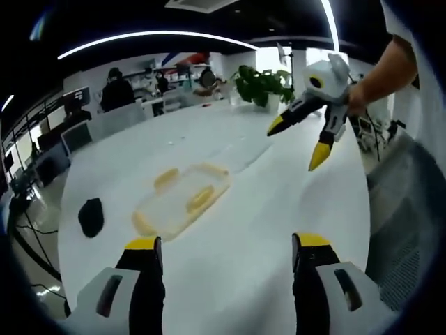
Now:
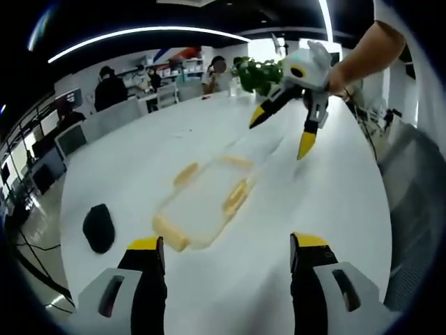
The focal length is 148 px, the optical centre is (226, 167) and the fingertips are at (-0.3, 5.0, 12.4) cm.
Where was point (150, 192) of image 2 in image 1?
[137, 191]
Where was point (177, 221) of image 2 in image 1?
[152, 217]
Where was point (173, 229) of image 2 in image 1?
[148, 224]
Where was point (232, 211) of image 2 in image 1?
[196, 212]
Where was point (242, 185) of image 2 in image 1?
[208, 191]
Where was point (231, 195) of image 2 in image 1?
[195, 198]
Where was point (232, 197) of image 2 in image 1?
[195, 201]
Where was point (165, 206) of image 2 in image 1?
[144, 205]
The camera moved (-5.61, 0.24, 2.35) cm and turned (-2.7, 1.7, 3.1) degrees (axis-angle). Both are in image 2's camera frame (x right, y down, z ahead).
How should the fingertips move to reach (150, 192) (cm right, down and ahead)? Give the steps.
Match in image 1: (137, 191)
Lens distortion: too large to triangulate
Depth: about 25.1 cm
Right of the camera: about -14.3 cm
Down from the camera: about 4.6 cm
From the fingertips = (right, down, depth) - fingertips = (-14.3, 4.6, 25.1) - (-0.3, 5.0, 12.4) = (-14.0, -0.4, 12.7) cm
Between the fingers? no
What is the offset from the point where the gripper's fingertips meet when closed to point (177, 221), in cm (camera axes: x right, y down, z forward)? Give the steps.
Match in image 1: (152, 217)
Lens distortion: too large to triangulate
Depth: about 19.8 cm
Right of the camera: about -7.3 cm
Down from the camera: about 7.8 cm
From the fingertips = (right, down, depth) - fingertips = (-7.3, 7.8, 19.8) - (-0.3, 5.0, 12.4) = (-7.0, 2.8, 7.4) cm
Between the fingers? no
